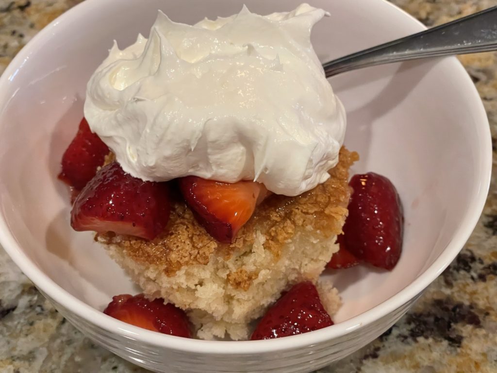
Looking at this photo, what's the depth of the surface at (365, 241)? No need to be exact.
about 9 inches
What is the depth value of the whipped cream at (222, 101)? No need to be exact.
about 8 inches
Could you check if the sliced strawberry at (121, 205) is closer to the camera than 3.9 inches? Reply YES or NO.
NO
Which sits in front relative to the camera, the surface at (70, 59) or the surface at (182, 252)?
the surface at (182, 252)
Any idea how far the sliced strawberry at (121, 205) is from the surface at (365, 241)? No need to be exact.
about 3 inches
